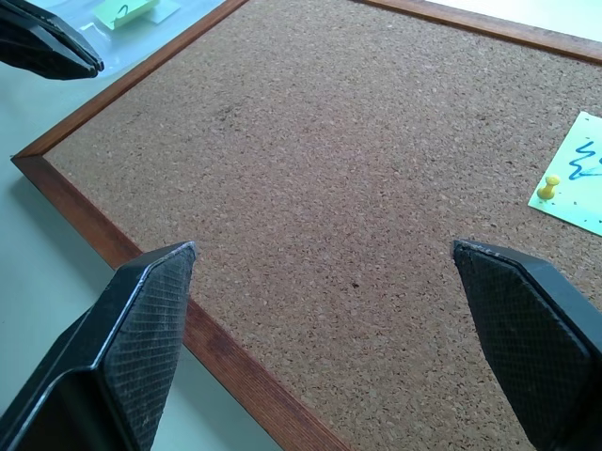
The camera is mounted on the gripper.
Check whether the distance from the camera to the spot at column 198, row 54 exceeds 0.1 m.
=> yes
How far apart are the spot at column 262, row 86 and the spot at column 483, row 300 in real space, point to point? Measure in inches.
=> 9.0 in
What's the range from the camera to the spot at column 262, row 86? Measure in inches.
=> 10.6 in
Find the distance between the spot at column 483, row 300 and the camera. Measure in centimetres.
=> 8.8 cm
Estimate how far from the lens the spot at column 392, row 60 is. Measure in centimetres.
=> 25.9 cm
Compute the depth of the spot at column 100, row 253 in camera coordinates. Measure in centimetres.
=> 21.7 cm
